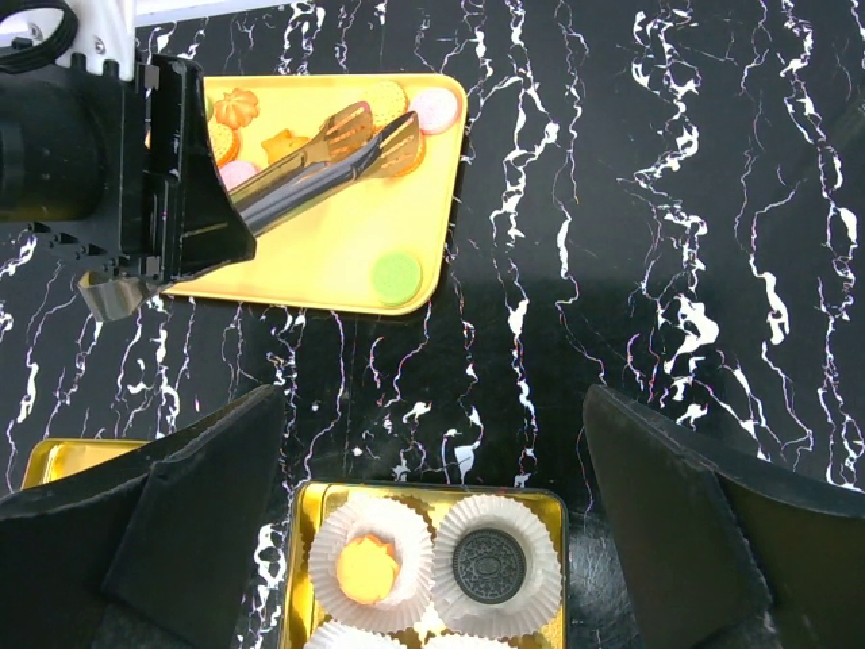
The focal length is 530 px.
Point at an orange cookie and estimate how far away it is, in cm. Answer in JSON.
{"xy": [366, 569], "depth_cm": 34.6}
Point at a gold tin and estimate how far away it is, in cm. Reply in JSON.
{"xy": [548, 505], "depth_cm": 32.9}
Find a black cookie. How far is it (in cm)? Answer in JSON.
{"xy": [487, 565], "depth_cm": 33.8}
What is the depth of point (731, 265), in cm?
37.9
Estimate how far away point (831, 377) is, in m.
0.346
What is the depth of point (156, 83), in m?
0.226
